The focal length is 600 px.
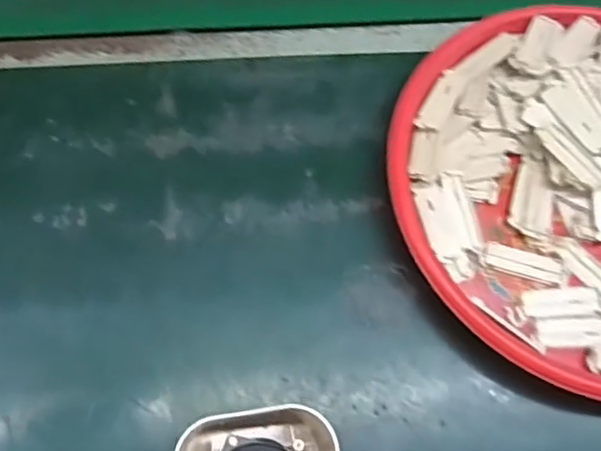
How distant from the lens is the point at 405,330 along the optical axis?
41.1 centimetres

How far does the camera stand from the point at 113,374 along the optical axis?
37.4 centimetres

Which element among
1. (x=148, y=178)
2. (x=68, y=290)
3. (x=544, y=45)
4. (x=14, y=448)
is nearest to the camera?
(x=14, y=448)

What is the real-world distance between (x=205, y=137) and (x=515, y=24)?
0.254 metres

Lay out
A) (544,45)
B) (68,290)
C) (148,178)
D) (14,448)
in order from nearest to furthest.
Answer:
(14,448)
(68,290)
(148,178)
(544,45)

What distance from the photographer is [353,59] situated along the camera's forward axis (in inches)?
19.00

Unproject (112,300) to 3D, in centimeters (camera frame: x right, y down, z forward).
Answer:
(-12.8, 5.0, 38.9)

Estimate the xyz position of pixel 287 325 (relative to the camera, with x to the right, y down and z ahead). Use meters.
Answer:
(-0.011, 0.067, 0.403)

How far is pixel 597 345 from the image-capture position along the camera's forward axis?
416 mm

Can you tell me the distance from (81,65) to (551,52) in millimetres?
360

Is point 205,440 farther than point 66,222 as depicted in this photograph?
No

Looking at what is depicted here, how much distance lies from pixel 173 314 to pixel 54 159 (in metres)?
0.146

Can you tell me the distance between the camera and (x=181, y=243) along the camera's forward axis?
412 mm

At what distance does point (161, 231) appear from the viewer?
413 mm

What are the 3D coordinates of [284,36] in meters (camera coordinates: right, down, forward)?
(-0.016, -0.156, 0.493)

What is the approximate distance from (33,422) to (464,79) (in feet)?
1.260

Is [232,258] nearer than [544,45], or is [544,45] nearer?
[232,258]

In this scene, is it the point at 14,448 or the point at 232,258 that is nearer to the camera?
the point at 14,448

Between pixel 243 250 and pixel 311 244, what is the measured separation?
0.048m

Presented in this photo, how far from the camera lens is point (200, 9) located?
594mm

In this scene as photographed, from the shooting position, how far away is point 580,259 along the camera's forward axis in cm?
44.1

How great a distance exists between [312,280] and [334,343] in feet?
0.147

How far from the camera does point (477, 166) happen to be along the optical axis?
45.3 centimetres
